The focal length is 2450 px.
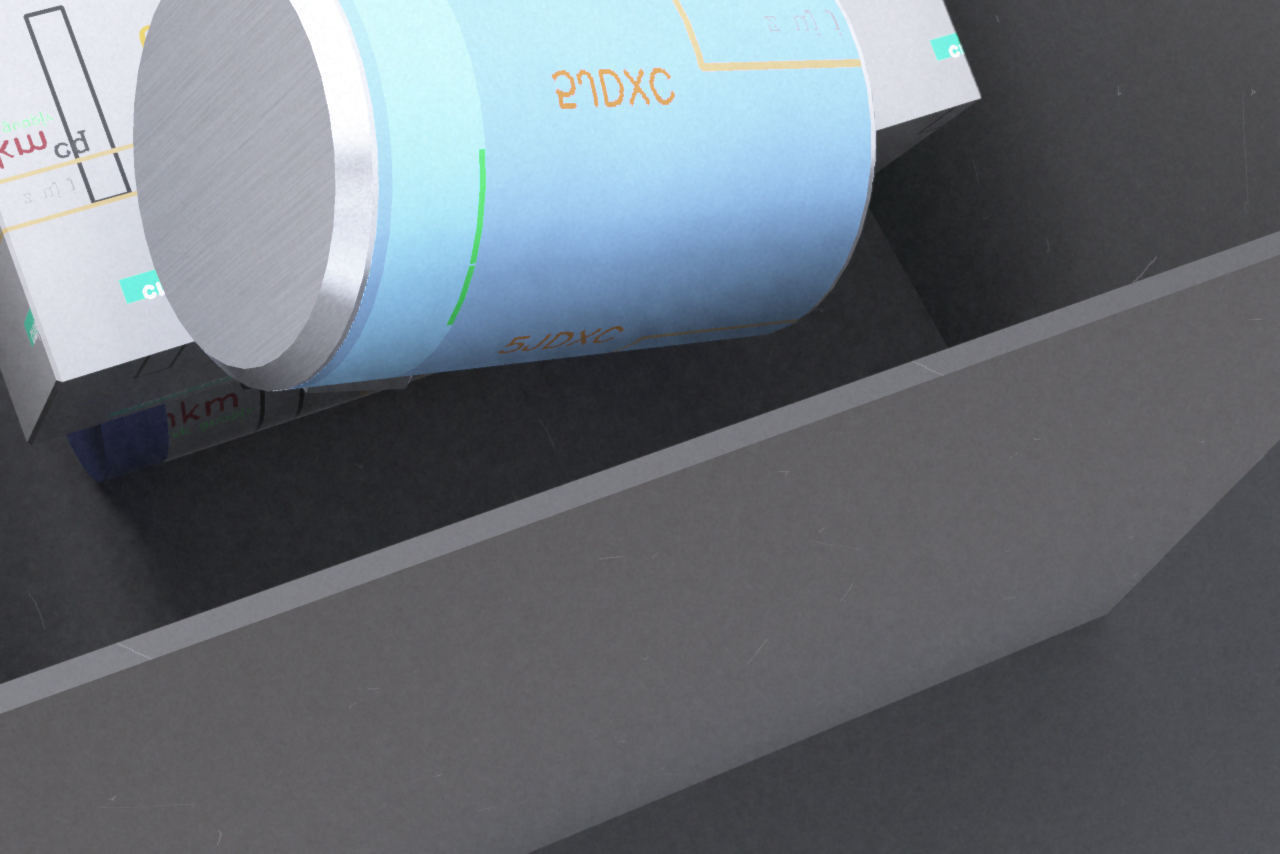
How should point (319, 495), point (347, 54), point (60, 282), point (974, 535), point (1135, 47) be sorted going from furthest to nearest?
point (319, 495) → point (1135, 47) → point (974, 535) → point (60, 282) → point (347, 54)

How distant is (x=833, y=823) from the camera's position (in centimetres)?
59.0

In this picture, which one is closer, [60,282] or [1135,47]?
[60,282]

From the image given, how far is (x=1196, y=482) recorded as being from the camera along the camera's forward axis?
1.781ft

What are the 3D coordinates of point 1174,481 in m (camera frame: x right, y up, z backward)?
(0.116, -0.012, -0.532)

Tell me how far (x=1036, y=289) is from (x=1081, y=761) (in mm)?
118

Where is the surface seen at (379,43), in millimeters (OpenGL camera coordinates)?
(-39, 57, -367)

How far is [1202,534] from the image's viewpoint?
649mm

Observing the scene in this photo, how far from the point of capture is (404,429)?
610 millimetres

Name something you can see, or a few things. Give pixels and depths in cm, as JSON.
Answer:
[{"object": "can", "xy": [494, 177], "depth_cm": 37.7}]

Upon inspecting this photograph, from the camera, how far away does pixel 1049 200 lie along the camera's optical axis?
23.15 inches

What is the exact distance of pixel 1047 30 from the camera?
566 millimetres

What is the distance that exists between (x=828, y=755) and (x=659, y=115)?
245 mm

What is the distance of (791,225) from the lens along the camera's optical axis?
0.419 m

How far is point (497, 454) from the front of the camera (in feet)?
2.010

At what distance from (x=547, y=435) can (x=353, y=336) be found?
0.242m

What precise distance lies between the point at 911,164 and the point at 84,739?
1.115 feet

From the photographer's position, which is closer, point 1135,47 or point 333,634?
point 333,634
